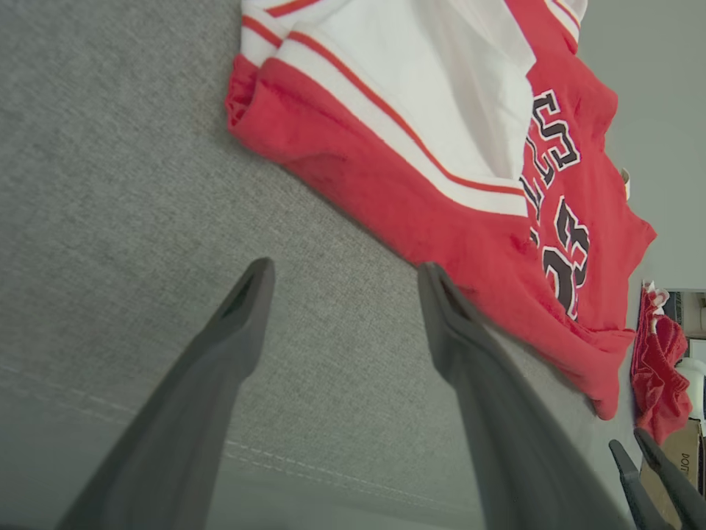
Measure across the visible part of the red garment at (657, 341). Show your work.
Physical span ≈ 19.8 cm
Edge pixels: (654, 287), (664, 439)
Span in the image = √((664 - 654)² + (439 - 287)²) = 152 px
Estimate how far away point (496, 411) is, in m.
0.063
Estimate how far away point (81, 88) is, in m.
0.097
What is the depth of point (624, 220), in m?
0.383
